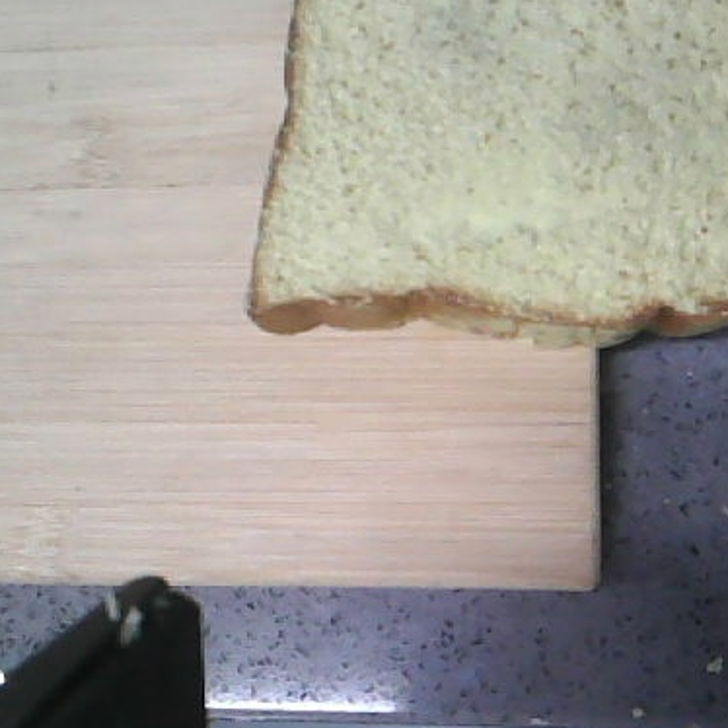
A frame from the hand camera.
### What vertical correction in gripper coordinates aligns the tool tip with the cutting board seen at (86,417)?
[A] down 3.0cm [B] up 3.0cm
A

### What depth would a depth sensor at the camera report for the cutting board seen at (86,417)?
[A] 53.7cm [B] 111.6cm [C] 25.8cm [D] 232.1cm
C

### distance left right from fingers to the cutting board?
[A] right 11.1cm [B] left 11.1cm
B

